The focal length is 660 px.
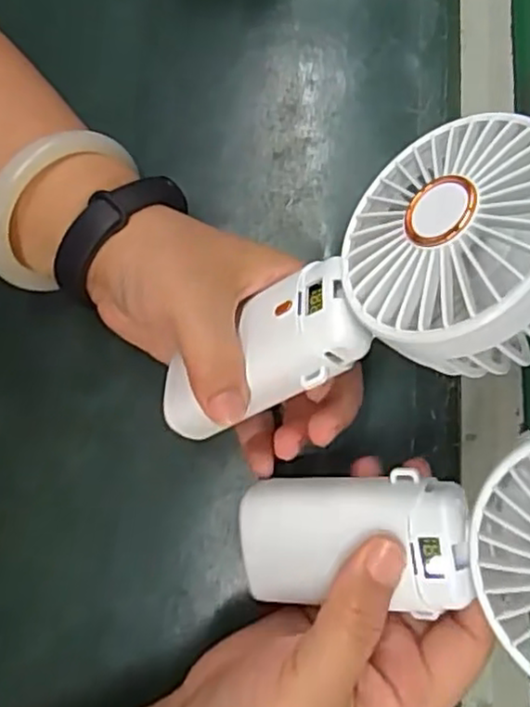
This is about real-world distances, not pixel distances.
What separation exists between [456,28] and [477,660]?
299 millimetres

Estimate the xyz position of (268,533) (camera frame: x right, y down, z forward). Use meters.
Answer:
(0.005, 0.066, 0.297)

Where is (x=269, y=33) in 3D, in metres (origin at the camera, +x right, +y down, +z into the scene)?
(0.001, -0.181, 0.346)

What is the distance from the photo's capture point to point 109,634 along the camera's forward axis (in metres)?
0.350

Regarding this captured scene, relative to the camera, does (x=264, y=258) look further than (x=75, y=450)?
No

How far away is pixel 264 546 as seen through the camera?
0.299m

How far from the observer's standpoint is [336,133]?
13.31 inches

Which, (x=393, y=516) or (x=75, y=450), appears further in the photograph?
(x=75, y=450)

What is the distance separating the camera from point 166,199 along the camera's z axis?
0.983 ft

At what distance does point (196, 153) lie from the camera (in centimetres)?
35.1

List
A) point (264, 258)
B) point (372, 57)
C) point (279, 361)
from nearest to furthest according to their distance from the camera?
point (279, 361) < point (264, 258) < point (372, 57)

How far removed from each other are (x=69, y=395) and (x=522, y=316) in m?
0.239

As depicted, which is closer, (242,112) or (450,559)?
(450,559)

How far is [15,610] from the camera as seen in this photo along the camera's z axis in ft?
1.163

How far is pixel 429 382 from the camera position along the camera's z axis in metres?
0.331

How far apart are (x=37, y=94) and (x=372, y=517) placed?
0.234 metres

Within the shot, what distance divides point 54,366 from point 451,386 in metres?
0.194

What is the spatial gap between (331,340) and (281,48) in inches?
7.62

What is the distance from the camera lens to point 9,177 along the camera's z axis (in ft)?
0.955

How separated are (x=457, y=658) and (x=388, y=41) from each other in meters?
0.283

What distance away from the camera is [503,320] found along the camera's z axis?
0.185 metres

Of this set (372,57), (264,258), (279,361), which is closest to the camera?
(279,361)

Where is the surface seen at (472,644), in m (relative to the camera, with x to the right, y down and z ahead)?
(0.078, 0.100, 0.268)
